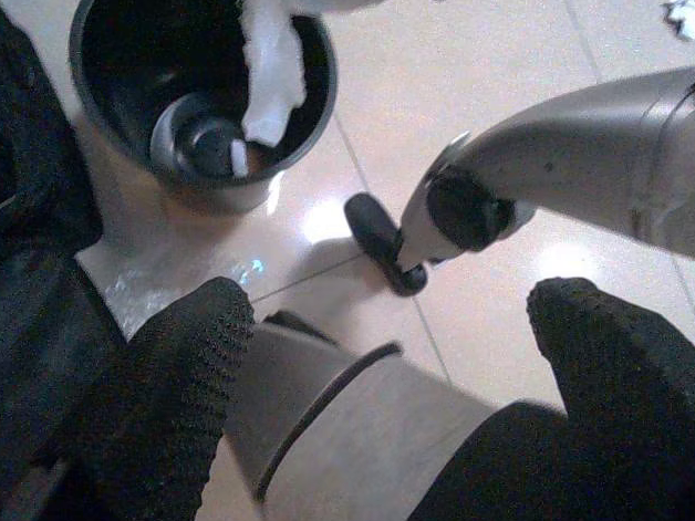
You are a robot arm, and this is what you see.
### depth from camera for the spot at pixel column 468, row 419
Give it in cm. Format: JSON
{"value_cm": 14.3}

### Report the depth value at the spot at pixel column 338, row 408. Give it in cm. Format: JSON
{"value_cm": 16.8}

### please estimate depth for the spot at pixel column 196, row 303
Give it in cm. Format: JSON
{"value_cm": 8.9}

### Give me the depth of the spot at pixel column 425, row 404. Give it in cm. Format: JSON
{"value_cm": 15.5}

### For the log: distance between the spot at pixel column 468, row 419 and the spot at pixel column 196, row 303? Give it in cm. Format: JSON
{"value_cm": 9.6}

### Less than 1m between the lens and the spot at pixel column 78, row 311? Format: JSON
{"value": true}

